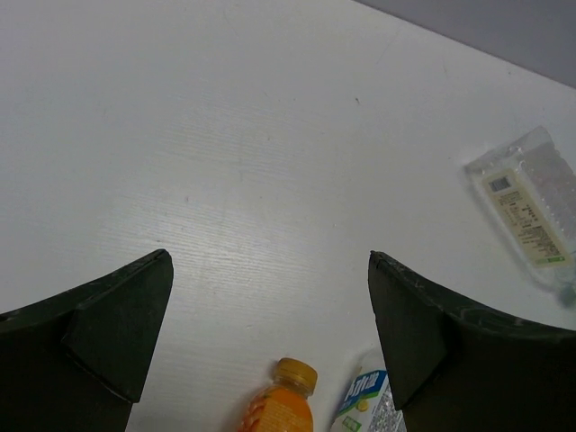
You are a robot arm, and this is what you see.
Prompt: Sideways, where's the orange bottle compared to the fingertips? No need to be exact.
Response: Roughly 4 mm to the right for the orange bottle.

